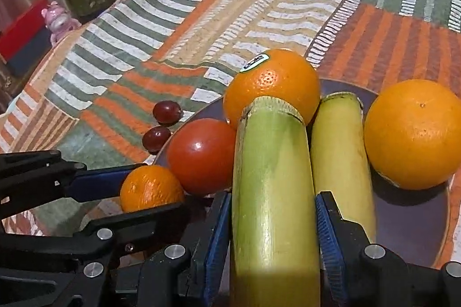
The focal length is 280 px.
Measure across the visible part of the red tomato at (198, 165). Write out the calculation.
Actual size ≈ 4.6 cm
Opposite edges: (196, 194), (203, 118)
Size in pixels = √((203 − 196)² + (194 − 118)²) = 76 px
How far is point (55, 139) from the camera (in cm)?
24.6
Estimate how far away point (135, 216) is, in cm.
10.8
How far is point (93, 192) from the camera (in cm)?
13.1
